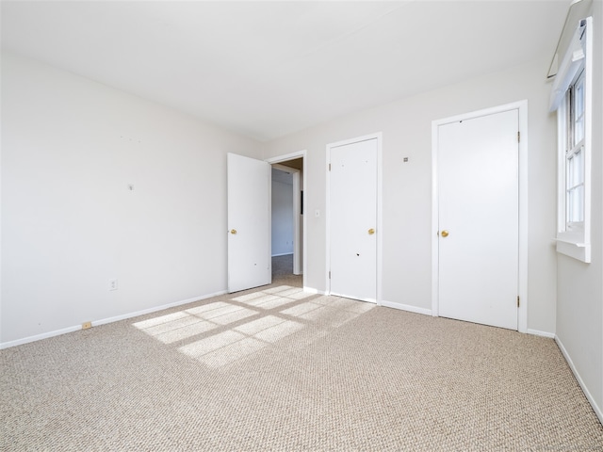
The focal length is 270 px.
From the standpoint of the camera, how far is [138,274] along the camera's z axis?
9.91ft

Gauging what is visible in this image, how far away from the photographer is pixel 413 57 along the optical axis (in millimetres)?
2342

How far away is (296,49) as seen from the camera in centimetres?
224

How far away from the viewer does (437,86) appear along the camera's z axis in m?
2.81

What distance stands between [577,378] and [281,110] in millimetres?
3577

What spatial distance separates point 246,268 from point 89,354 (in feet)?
7.32

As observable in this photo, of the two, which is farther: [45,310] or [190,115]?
[190,115]

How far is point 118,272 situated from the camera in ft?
9.39

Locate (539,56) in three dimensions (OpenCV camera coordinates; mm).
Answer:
(2059, -1464, 2324)

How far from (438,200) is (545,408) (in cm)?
190

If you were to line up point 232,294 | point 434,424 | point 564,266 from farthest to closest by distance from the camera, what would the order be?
point 232,294, point 564,266, point 434,424

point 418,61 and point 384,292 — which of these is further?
point 384,292

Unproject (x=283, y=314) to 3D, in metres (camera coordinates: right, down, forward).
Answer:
(-0.20, 0.99, 2.98)

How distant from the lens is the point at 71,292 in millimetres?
2551

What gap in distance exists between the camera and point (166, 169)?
3.28 m

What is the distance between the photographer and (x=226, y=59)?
7.75 feet

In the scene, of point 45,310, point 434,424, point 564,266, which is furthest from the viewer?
point 45,310

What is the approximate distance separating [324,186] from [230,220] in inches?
57.3

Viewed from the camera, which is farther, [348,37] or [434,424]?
[348,37]

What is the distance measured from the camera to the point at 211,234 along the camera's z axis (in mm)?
3799

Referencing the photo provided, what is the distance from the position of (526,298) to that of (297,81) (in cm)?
298

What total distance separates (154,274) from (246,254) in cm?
133

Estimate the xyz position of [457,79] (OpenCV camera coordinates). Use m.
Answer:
(1.56, -1.46, 2.68)
